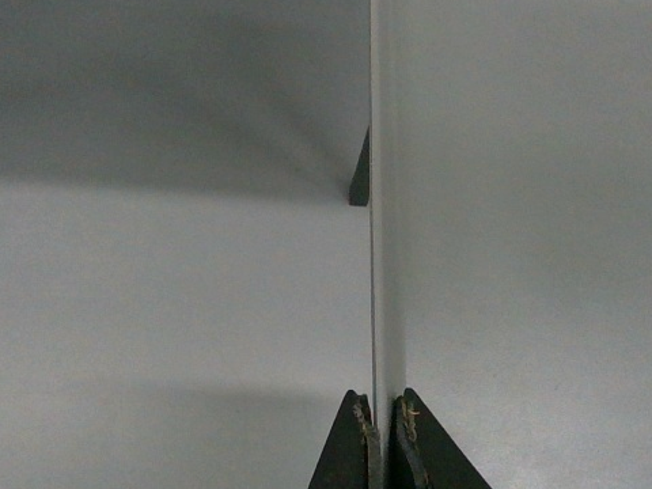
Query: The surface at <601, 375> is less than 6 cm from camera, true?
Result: No
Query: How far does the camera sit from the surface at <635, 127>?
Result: 15.1 cm
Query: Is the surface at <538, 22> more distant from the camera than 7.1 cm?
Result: Yes
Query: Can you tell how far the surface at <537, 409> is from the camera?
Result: 11.0 cm
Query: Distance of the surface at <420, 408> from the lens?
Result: 8.8 cm
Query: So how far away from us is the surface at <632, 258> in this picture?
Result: 13.0 cm
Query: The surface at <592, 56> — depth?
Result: 16.2 cm
